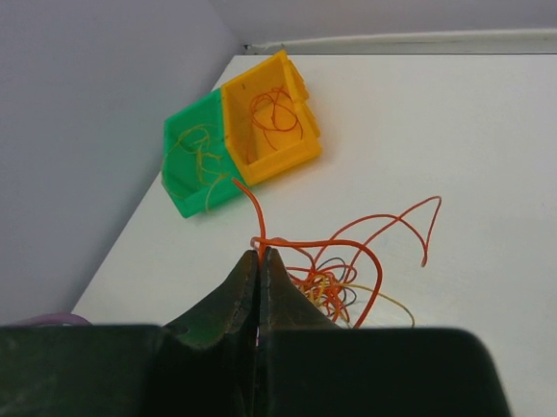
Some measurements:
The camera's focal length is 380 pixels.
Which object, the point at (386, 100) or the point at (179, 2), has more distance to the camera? The point at (179, 2) is the more distant one.
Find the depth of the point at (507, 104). I'd estimate 0.438 metres.
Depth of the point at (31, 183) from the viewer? 0.599 metres, roughly.
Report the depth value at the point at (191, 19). Roughly 0.731 metres.
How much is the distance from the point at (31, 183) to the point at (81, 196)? About 0.082 metres.
